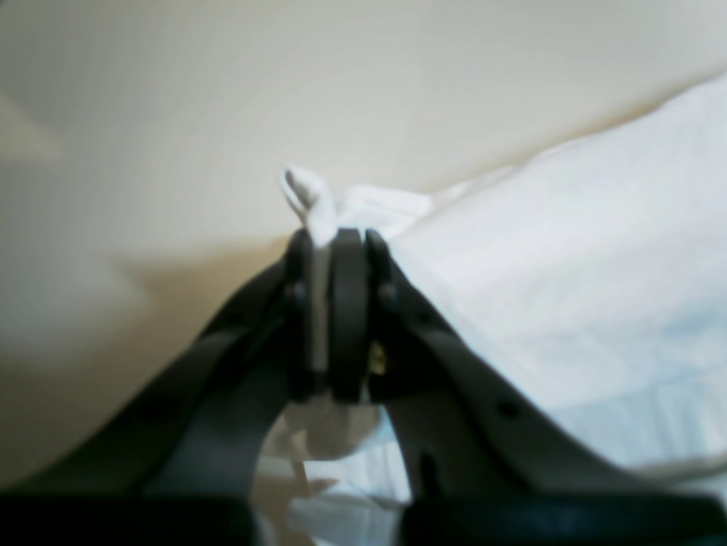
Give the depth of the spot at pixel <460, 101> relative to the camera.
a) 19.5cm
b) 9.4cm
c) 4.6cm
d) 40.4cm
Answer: a
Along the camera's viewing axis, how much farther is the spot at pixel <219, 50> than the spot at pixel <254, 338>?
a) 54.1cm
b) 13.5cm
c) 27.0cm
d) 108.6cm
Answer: b
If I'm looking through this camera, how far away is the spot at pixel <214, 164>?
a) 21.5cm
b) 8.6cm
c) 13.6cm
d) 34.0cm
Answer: a
